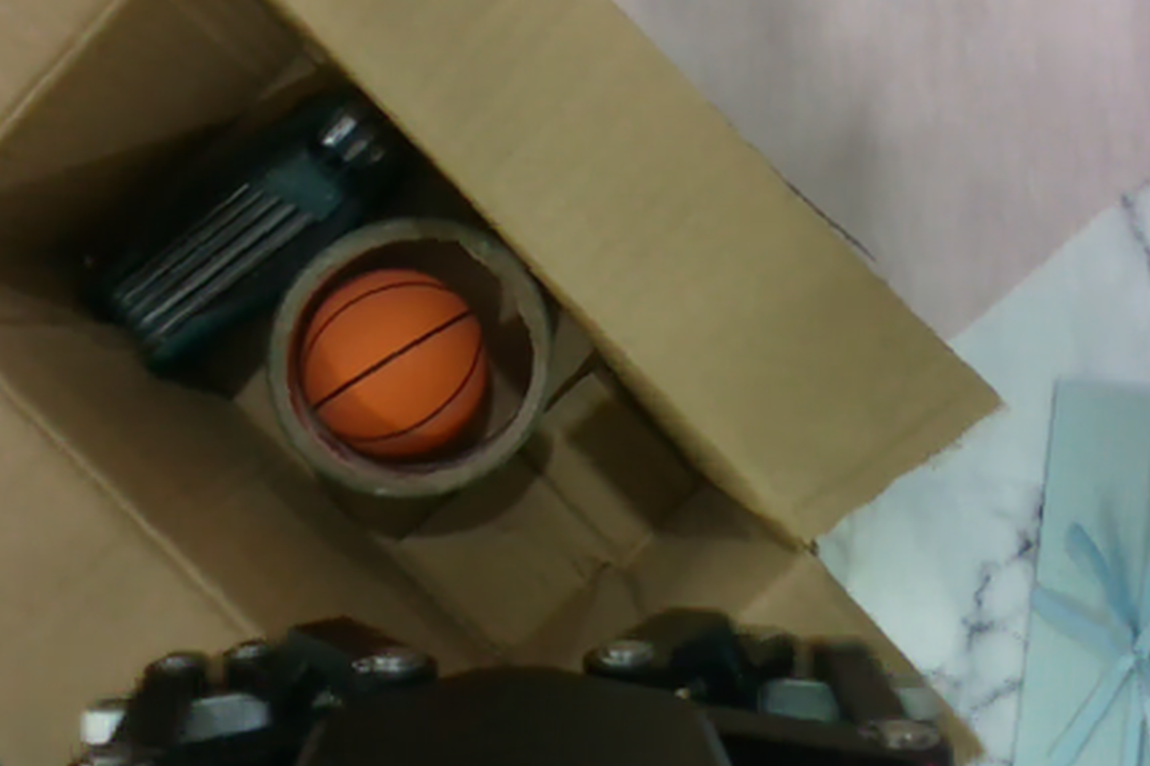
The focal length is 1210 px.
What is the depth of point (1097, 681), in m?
0.376
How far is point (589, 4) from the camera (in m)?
0.266
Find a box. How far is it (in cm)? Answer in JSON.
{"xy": [55, 514], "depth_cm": 27.6}
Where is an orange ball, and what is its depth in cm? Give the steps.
Position in the image: (396, 358)
Opposite edges: (394, 270), (394, 458)
Size in pixels = 458 - 270 = 188 px
True size ≈ 5.8 cm
Depth = focal length · true size / size in pixels = 1210 · 5.8 / 188 = 37.3 cm
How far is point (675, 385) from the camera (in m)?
0.280
